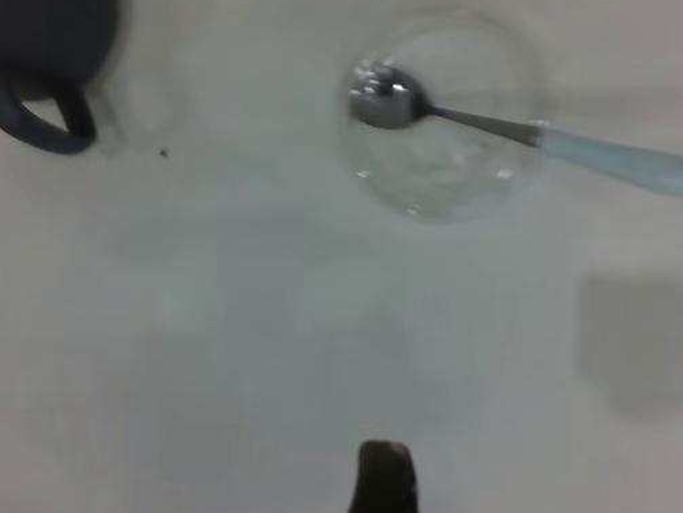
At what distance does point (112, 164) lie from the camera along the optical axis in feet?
1.37

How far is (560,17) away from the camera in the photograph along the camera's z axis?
0.34 meters

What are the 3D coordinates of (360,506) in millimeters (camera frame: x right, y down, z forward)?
(2, 32, 104)

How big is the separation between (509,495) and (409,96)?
175mm

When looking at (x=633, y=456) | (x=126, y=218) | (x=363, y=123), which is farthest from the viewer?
(x=126, y=218)

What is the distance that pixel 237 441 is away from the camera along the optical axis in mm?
398

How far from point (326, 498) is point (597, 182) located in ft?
0.60

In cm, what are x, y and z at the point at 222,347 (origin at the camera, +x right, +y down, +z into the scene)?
(-5.7, 4.4, 39.9)

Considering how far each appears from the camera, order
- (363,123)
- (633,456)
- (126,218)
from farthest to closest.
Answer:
(126,218), (363,123), (633,456)

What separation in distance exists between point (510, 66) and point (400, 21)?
5.2 cm

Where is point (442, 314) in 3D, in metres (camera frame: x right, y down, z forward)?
(0.044, 0.025, 0.361)

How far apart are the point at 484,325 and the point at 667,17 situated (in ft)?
0.46

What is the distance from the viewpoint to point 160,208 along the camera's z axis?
408 mm

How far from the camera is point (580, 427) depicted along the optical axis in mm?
343

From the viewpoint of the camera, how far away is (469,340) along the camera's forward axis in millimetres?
357

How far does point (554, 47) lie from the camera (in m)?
0.34

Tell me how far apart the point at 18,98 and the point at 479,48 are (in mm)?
201

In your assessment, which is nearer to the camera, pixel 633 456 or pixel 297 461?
pixel 633 456

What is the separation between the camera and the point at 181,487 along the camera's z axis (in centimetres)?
41.0

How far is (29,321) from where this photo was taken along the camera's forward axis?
439 millimetres

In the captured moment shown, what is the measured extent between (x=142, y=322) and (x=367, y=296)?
121 mm

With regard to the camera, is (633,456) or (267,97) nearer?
(633,456)

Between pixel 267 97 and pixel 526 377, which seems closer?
pixel 526 377
